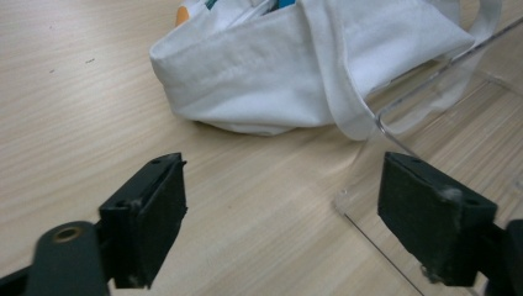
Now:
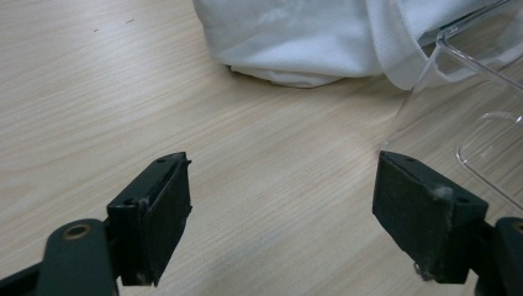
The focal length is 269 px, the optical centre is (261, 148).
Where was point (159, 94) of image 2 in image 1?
[119, 144]
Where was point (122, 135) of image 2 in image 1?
[79, 192]
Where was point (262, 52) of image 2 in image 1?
[222, 106]
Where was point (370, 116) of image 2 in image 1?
[327, 164]
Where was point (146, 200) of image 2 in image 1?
on the gripper
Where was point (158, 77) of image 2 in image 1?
[118, 124]
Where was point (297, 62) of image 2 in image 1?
[257, 115]
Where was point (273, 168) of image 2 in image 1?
[233, 223]
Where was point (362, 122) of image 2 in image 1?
[319, 171]
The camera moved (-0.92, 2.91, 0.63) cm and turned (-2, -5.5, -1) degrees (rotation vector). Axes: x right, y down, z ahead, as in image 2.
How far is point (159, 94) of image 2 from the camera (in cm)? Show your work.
Same point in image 1: (119, 144)
Lens distortion: small
With the camera's turn undone = (119, 144) rotated by (2, 5.5, 1) degrees = (151, 133)
Parallax in y = 133 - 94 = 39 px
Pixels from centre = 133 - 148 = -15 px
Depth = (focal length * move down - pixels from centre * move ahead) / parallax = (269 * 2.91 - (-15) * 0.63) / 39 = (782.79 - (-9.45)) / 39 = 792.24 / 39 = 20.3 cm
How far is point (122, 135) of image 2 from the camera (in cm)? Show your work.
Same point in image 1: (79, 192)
Lens distortion: small
With the camera's turn undone = (79, 192) rotated by (2, 5.5, 1) degrees = (115, 177)
Parallax in y = 177 - 135 = 42 px
Pixels from centre = 177 - 148 = 29 px
Depth = (focal length * move down - pixels from centre * move ahead) / parallax = (269 * 2.91 - 29 * 0.63) / 42 = (782.79 - 18.27) / 42 = 764.52 / 42 = 18.2 cm
